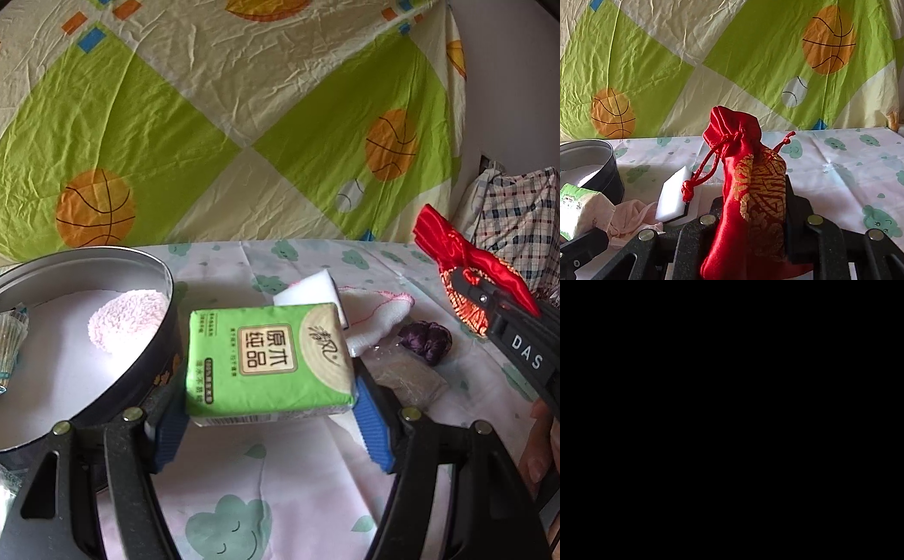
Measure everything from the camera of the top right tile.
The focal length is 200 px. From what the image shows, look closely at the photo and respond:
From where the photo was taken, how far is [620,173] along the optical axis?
1.161ft

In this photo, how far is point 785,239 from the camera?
77 mm

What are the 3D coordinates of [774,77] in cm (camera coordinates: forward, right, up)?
(42.7, 9.2, 13.8)

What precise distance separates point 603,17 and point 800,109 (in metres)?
0.53

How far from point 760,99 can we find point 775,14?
0.19 m

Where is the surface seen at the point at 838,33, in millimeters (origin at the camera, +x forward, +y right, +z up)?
(361, 231, 238)

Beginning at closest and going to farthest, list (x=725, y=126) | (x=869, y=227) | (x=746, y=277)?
(x=746, y=277) → (x=725, y=126) → (x=869, y=227)

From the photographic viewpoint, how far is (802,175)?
305mm

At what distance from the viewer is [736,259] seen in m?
0.07

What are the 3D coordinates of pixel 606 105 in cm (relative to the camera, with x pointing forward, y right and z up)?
(44.4, -32.7, 8.1)

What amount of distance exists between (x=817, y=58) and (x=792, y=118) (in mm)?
153

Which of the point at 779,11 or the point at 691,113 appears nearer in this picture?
the point at 779,11

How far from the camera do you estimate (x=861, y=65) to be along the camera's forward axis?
1.257ft

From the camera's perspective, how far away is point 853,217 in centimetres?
20.1

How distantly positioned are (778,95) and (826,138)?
0.14 metres

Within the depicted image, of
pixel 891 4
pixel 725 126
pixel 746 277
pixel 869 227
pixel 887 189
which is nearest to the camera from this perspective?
pixel 746 277

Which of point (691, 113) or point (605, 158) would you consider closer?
point (605, 158)

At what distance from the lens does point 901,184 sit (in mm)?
228

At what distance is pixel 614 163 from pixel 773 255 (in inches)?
11.21

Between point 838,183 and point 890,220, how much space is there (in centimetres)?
10.4

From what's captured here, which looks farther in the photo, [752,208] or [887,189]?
[887,189]

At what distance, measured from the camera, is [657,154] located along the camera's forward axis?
1.392ft

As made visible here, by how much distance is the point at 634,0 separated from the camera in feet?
1.11
